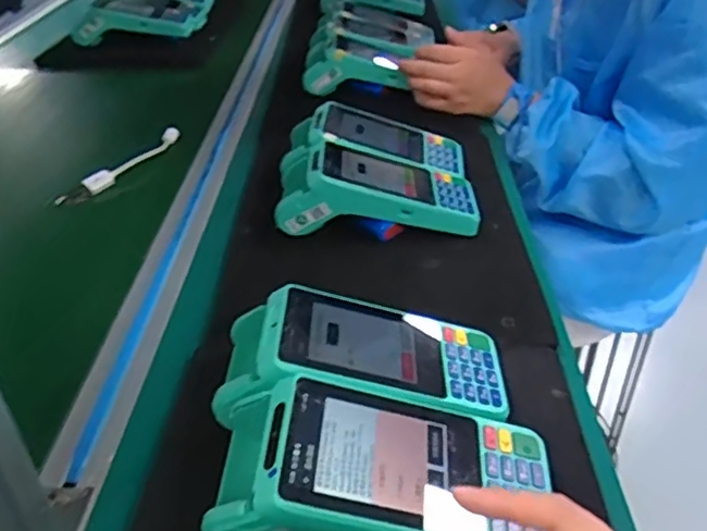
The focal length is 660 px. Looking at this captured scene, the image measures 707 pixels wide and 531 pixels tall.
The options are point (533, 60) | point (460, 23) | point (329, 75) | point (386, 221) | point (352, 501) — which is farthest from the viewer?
point (460, 23)

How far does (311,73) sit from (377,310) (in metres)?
0.494

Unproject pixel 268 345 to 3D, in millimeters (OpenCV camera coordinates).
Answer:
(-49, 46, 381)

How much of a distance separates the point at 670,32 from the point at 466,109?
227 millimetres

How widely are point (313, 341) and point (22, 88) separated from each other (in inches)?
32.25

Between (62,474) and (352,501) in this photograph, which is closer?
(352,501)

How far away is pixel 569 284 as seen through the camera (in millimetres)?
865

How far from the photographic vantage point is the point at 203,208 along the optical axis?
61.8 cm

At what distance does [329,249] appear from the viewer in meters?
0.551

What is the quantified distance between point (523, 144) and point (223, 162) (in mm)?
353

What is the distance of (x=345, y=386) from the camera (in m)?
0.351

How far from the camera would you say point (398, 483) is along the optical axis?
31.8 cm

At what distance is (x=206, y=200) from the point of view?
2.090ft

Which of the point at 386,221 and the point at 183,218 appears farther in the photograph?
the point at 183,218

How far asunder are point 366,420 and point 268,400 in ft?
0.175

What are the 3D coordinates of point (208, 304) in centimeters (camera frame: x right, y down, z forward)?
(-11.2, 3.0, 50.9)

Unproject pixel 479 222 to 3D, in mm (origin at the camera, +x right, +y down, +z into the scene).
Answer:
(109, -37, 572)

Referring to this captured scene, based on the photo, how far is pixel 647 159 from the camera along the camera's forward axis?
0.723m

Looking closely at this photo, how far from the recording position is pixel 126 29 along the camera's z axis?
103.7 centimetres

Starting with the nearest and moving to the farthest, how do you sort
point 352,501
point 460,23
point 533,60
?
point 352,501 < point 533,60 < point 460,23

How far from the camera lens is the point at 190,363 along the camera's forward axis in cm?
46.1

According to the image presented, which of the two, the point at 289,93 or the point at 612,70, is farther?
the point at 289,93

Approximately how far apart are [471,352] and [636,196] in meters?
0.440
